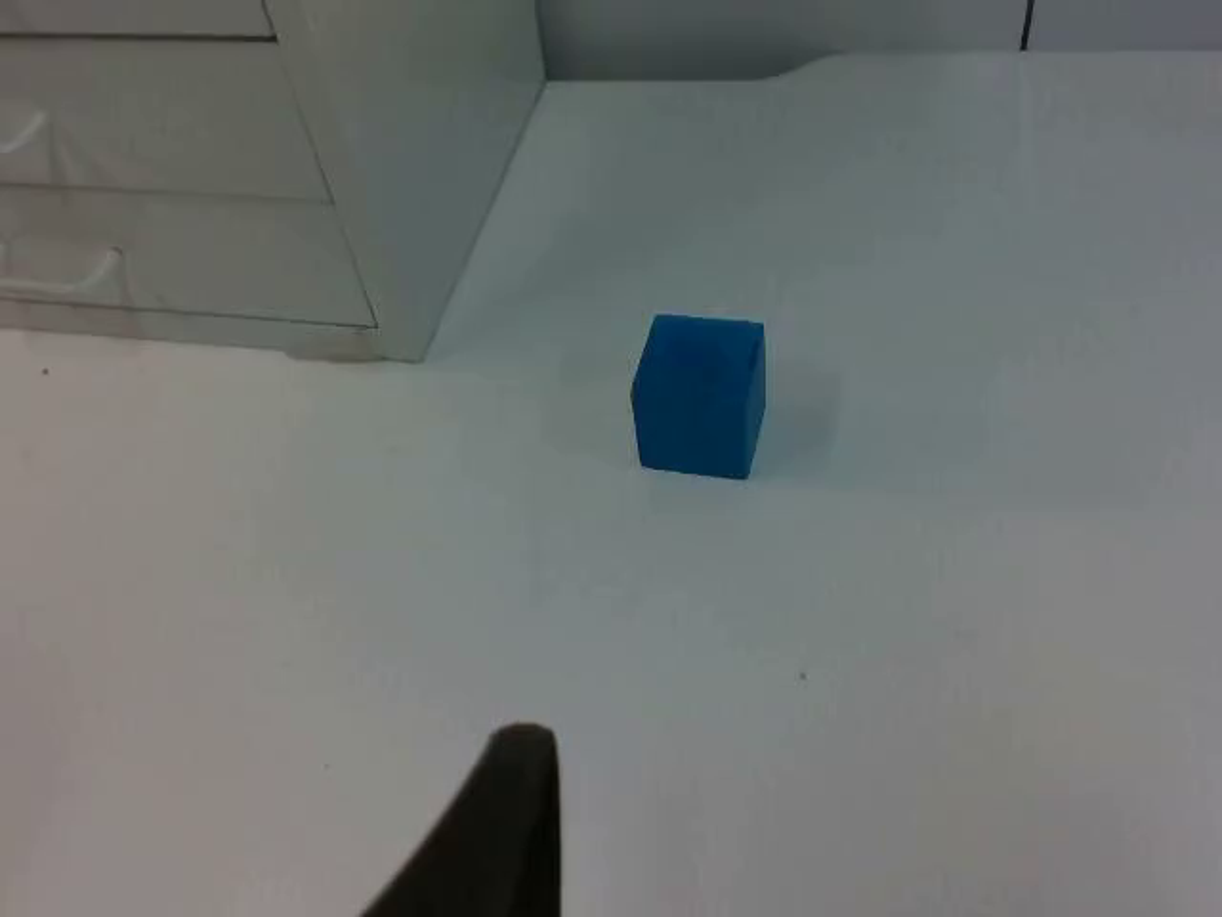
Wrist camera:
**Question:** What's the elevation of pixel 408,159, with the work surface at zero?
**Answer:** 89 millimetres

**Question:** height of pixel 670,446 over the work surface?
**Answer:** 19 millimetres

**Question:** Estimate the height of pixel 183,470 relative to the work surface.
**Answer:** 0 millimetres

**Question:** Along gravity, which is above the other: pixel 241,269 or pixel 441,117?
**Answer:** pixel 441,117

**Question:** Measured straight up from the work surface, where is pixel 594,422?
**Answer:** 0 millimetres

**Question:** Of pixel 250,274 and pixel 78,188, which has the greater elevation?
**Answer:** pixel 78,188

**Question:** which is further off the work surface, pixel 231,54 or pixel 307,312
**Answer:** pixel 231,54

